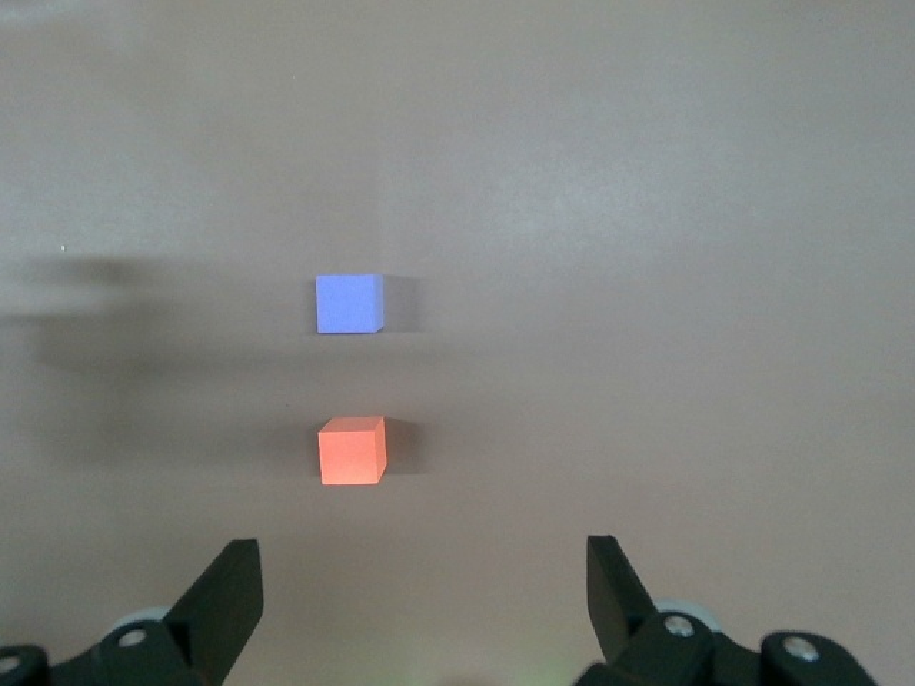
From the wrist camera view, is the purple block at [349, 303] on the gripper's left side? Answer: Yes.
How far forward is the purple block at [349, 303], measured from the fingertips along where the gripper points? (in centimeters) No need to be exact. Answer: 42 centimeters.
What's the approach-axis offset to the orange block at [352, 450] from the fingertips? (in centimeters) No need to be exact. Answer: 42 centimeters.
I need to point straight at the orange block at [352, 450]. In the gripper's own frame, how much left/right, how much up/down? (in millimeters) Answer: Left 102 millimeters; down 104 millimeters.
